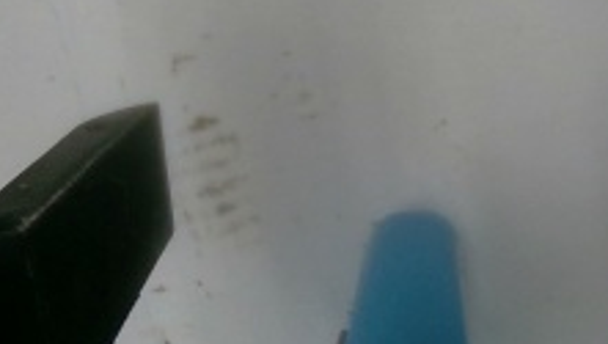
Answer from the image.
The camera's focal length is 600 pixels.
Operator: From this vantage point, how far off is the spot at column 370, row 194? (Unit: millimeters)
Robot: 298 millimeters.
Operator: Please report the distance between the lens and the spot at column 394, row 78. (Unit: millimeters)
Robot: 281 millimeters.
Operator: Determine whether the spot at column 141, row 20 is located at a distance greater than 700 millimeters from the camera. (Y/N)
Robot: N.
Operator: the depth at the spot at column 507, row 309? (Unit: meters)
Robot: 0.297 meters.
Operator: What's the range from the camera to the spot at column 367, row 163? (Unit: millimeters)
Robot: 294 millimeters.
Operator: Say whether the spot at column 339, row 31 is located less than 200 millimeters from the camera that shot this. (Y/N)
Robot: N.
